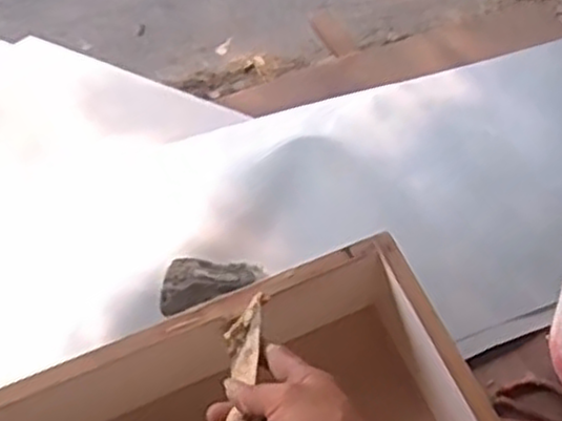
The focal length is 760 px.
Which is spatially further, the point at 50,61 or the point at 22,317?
the point at 50,61

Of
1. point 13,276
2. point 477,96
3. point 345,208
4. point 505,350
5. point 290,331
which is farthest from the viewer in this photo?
point 477,96

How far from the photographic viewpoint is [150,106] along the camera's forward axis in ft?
3.721

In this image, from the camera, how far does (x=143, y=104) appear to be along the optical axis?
1.138 m

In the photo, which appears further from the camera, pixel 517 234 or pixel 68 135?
pixel 68 135

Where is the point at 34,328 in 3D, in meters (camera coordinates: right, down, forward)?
(-0.252, 0.119, 0.857)

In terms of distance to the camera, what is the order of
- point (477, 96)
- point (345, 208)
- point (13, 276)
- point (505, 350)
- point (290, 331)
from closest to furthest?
point (290, 331) < point (505, 350) < point (13, 276) < point (345, 208) < point (477, 96)

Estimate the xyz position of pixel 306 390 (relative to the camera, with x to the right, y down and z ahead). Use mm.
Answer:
(18, 116, 511)

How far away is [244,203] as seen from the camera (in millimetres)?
956

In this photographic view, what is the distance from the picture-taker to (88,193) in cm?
98.9

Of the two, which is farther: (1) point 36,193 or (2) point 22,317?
(1) point 36,193

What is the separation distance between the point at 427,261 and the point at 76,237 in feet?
1.367

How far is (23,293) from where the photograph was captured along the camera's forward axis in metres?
0.891

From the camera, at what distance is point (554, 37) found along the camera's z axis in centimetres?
118.3

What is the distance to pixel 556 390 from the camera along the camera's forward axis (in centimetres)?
76.7

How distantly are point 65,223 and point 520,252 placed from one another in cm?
54.3

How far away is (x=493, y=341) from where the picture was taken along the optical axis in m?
0.812

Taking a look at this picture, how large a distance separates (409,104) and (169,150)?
0.348 metres

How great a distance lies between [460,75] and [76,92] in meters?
0.568

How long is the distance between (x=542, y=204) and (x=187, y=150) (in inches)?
18.74

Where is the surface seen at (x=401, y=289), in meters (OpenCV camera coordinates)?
(0.102, 0.065, 0.636)

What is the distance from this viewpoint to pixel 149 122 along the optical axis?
1117 mm

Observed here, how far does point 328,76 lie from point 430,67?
0.541 feet
